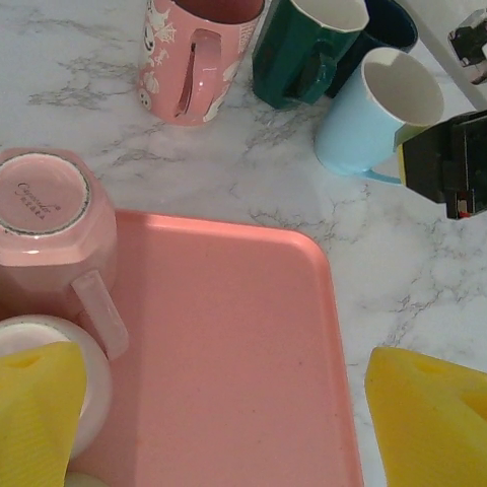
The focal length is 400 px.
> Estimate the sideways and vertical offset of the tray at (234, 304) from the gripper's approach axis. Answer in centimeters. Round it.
Right: 1 cm, down: 13 cm
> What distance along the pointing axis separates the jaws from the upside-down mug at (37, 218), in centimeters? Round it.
~10 cm
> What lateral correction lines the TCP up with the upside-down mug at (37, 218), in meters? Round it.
Left: 0.09 m
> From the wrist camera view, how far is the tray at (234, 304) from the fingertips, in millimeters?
~221 mm
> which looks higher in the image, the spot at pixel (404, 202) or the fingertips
The spot at pixel (404, 202)
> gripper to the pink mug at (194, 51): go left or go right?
Left
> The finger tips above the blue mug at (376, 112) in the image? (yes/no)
No
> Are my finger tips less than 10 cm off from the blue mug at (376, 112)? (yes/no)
No
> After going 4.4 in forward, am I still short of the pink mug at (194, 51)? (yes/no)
Yes
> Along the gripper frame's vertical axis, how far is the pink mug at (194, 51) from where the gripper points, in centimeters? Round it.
Up: 5 cm
